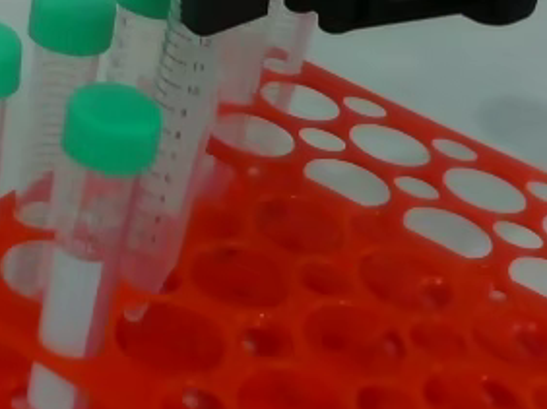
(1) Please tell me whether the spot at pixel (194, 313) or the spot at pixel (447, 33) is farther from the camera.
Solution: spot at pixel (447, 33)
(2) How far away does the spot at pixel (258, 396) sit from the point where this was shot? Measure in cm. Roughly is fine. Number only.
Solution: 27
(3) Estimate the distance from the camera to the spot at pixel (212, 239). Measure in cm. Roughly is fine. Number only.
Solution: 31
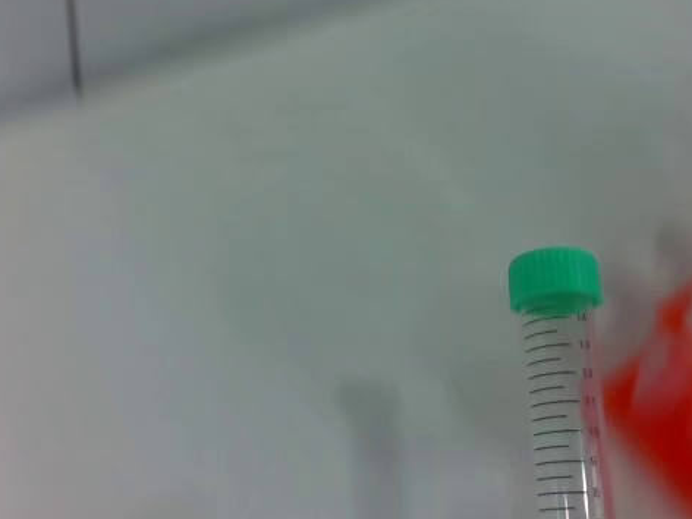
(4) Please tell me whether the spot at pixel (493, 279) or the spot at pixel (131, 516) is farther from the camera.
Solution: spot at pixel (493, 279)
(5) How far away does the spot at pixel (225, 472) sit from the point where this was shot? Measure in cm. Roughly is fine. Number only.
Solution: 26
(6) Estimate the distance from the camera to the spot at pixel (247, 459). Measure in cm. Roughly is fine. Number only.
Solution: 26
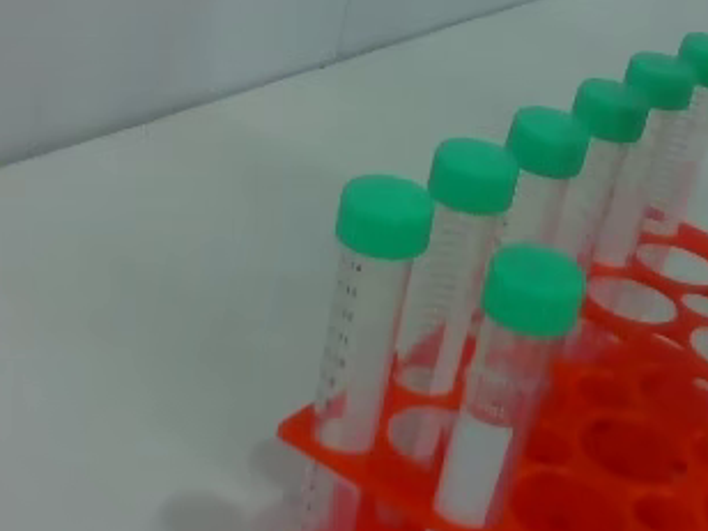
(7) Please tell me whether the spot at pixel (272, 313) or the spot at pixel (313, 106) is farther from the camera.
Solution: spot at pixel (313, 106)
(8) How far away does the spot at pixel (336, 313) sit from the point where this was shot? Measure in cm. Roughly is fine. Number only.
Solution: 30
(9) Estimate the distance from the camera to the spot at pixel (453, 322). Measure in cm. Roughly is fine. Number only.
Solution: 33
